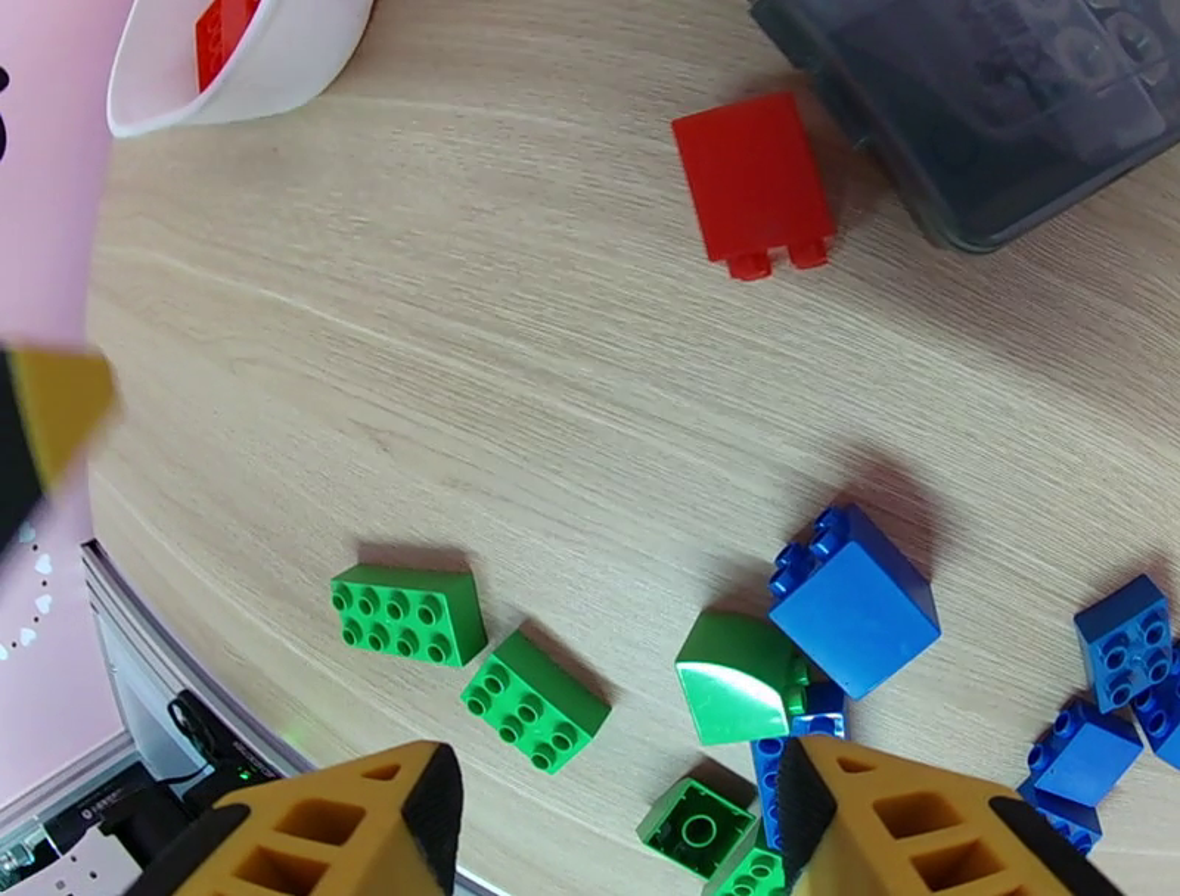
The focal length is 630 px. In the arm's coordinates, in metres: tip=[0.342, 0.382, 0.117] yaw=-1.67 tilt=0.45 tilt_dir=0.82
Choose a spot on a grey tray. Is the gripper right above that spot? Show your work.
Grey tray: at (1003, 131)
Going straight down, the gripper lands at: (742, 552)
Gap right in the picture ~ 0.062 m
Gap up in the picture ~ 0.111 m
Picture right, in the arm's axes = (cos(yaw), sin(yaw)) = (cos(-1.67), sin(-1.67)) = (-0.099, -0.995)
Picture up, in the arm's axes = (-sin(yaw), cos(yaw)) = (0.995, -0.099)
Move = gap right * picture right + gap up * picture up = 0.062 * (-0.099, -0.995) + 0.111 * (0.995, -0.099) = (0.104, -0.073) m
Target = tip + move = (0.342, 0.382) + (0.104, -0.073) = (0.446, 0.309) m
Distance to move = sqrt(0.104**2 + (-0.073)**2) = 0.127 m
Lined up (within 0.02 m)? 0.127 >= 0.02, so no
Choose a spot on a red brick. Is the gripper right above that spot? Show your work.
Red brick: at (754, 176)
Going straight down, the gripper lands at: (742, 552)
Gap right in the picture ~ 0.008 m
Gap up in the picture ~ 0.106 m
Picture right, in the arm's axes = (cos(yaw), sin(yaw)) = (cos(-1.67), sin(-1.67)) = (-0.099, -0.995)
Picture up, in the arm's axes = (-sin(yaw), cos(yaw)) = (0.995, -0.099)
Move = gap right * picture right + gap up * picture up = 0.008 * (-0.099, -0.995) + 0.106 * (0.995, -0.099) = (0.105, -0.018) m
Target = tip + move = (0.342, 0.382) + (0.105, -0.018) = (0.447, 0.364) m
Distance to move = sqrt(0.105**2 + (-0.018)**2) = 0.107 m
Lined up (within 0.02 m)? 0.107 >= 0.02, so no
